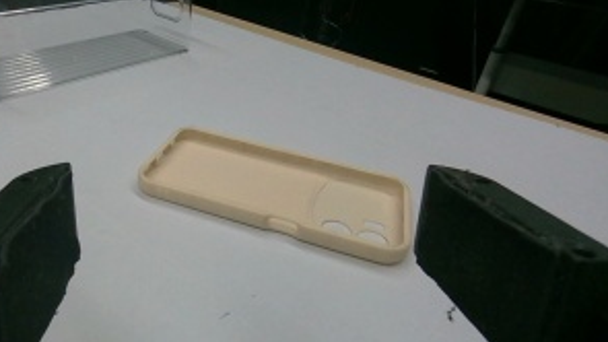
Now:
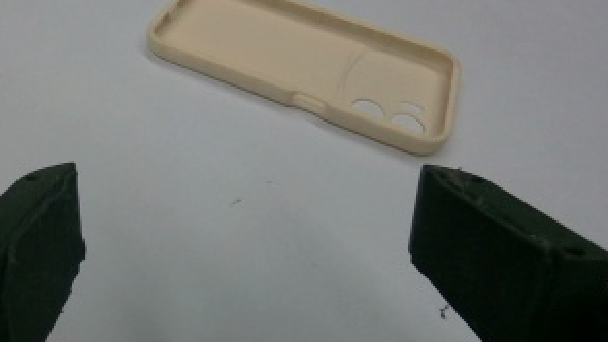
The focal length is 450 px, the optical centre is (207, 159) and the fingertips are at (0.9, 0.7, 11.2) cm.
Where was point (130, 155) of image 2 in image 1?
[125, 279]
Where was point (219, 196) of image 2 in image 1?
[209, 311]
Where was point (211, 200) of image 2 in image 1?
[201, 315]
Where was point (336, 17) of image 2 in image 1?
[299, 155]
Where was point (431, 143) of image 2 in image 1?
[395, 251]
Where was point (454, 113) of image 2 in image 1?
[410, 226]
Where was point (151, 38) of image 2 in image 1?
[141, 179]
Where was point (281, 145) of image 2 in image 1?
[262, 263]
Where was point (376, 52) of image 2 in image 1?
[337, 182]
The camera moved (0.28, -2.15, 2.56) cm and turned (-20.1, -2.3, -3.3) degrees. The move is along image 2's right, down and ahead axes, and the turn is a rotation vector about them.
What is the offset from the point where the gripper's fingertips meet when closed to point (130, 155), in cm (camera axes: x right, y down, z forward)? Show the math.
Match in image 1: (125, 279)
Lens distortion: small
Without the rotation = (125, 279) rotated by (20.1, 2.3, 3.3) degrees = (144, 114)
Shift in y = 114 − 155 = -41 px
Pixels from centre = 114 − 159 = -45 px
Depth = (focal length × move down − pixels from centre × move ahead) ÷ shift = (450 × (-2.15) − (-45) × 2.56) ÷ (-41) = (-967.5 − (-115.2)) ÷ (-41) = -852.3 ÷ (-41) = 20.8 cm
Right of the camera = (x − centre x) × depth ÷ focal length = (130 − 207) × 20.8 ÷ 450 = -3.6 cm
Down from the camera = (y − centre y) × depth ÷ focal length = (155 − 159) × 20.8 ÷ 450 = -0.2 cm
From the fingertips = (right, down, depth) − fingertips = (-3.6, -0.2, 20.8) − (0.9, 0.7, 11.2) = (-4.5, -0.9, 9.6) cm
Between the fingers? no
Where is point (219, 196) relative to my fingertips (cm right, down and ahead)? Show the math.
Match in image 1: (209, 311)
Lens distortion: small
Without the rotation = (209, 311) rotated by (20.1, 2.3, 3.3) degrees = (223, 148)
Shift in y = 148 − 196 = -48 px
Pixels from centre = 148 − 159 = -11 px
Depth = (focal length × move down − pixels from centre × move ahead) ÷ shift = (450 × (-2.15) − (-11) × 2.56) ÷ (-48) = (-967.5 − (-28.16)) ÷ (-48) = -939.34 ÷ (-48) = 19.6 cm
Right of the camera = (x − centre x) × depth ÷ focal length = (219 − 207) × 19.6 ÷ 450 = 0.5 cm
Down from the camera = (y − centre y) × depth ÷ focal length = (196 − 159) × 19.6 ÷ 450 = 1.6 cm
From the fingertips = (right, down, depth) − fingertips = (0.5, 1.6, 19.6) − (0.9, 0.7, 11.2) = (-0.4, 0.9, 8.4) cm
Between the fingers? no
